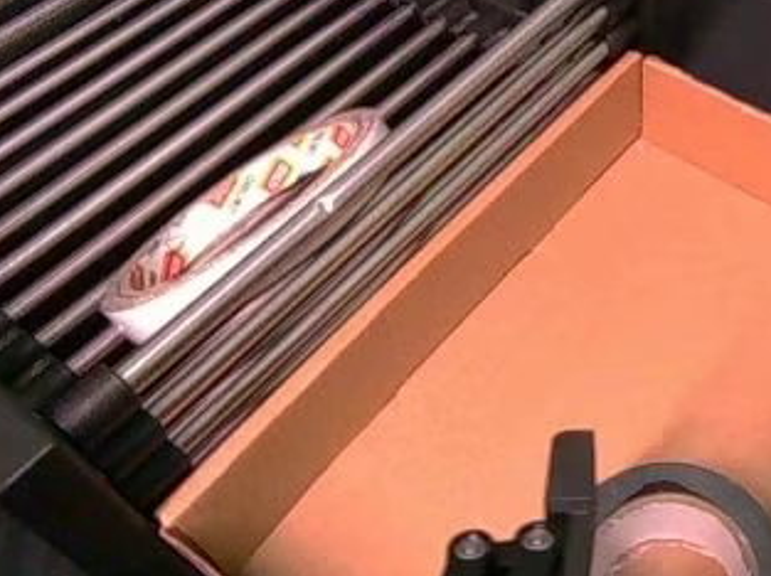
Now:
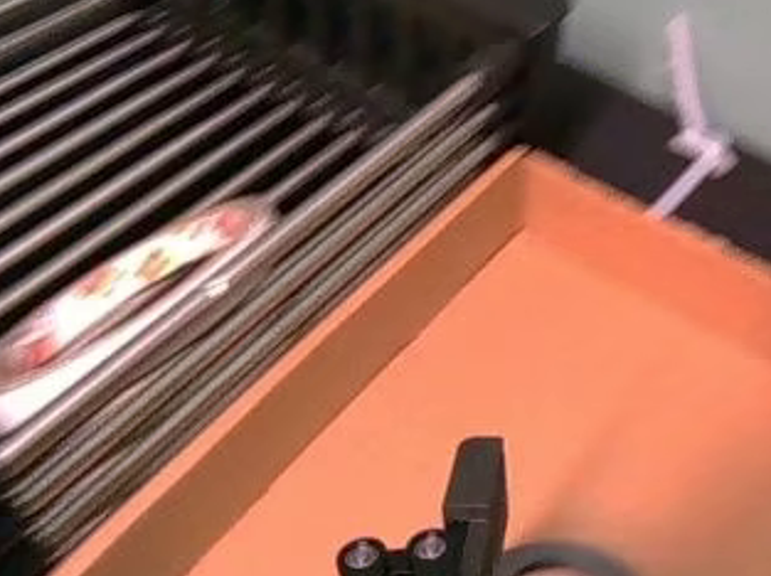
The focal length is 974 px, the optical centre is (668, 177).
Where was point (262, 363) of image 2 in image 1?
[381, 275]
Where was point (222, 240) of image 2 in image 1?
[341, 150]
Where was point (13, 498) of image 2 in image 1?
[148, 407]
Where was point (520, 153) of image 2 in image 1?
[634, 60]
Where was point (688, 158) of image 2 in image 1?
out of view
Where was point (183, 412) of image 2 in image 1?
[305, 325]
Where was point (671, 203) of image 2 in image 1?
out of view
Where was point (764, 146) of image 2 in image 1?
out of view
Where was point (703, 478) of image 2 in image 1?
out of view
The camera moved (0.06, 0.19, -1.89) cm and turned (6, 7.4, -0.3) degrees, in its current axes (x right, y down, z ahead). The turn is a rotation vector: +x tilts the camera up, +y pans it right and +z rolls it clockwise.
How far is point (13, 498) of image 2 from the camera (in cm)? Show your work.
Match in image 1: (148, 407)
Lens distortion: too large to triangulate
Estimated depth ≈ 20.7 cm
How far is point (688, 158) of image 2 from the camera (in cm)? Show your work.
Match in image 1: out of view, so can't triangulate
Estimated depth ≈ 41.1 cm
